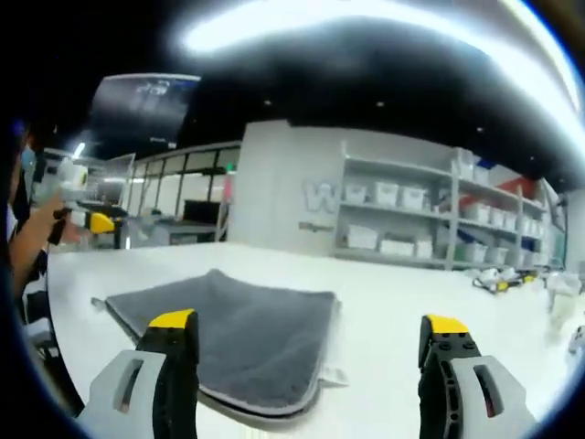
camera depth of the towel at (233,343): 22 centimeters
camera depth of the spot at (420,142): 256 centimeters
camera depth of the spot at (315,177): 285 centimeters
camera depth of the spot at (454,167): 183 centimeters
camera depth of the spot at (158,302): 26 centimeters
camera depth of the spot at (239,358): 19 centimeters
